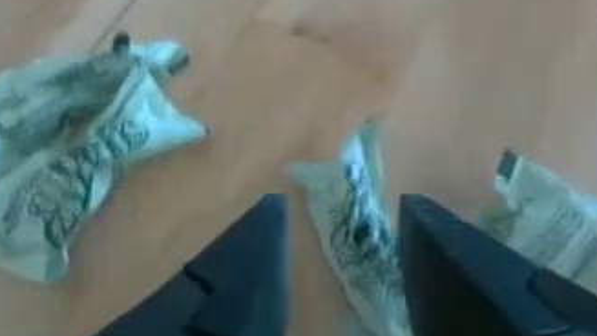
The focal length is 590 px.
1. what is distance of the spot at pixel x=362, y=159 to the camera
It's roughly 13.5 centimetres from the lens.
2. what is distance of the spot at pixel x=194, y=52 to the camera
It's roughly 15.5 centimetres from the lens.
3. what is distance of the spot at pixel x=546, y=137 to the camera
It's roughly 14.1 centimetres from the lens.
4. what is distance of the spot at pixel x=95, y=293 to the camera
It's roughly 12.5 centimetres from the lens.
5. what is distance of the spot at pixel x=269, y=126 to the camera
It's roughly 14.4 centimetres from the lens.
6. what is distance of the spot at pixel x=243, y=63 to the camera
It's roughly 15.3 centimetres from the lens.
